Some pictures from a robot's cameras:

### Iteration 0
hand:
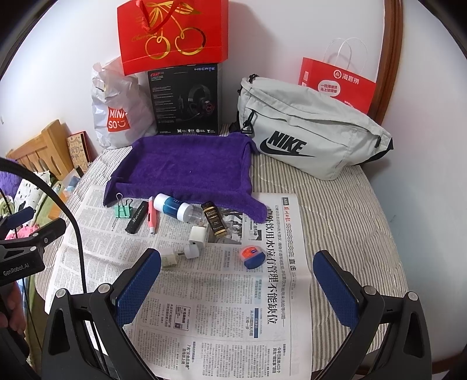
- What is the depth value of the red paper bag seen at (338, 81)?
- 37.1 cm

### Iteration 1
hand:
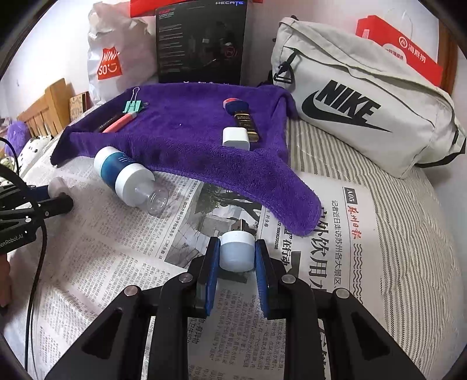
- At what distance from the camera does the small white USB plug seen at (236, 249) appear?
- 10.6 cm
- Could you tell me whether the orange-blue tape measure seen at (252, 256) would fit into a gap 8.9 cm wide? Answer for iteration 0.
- yep
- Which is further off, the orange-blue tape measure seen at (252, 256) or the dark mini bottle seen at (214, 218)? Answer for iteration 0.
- the dark mini bottle
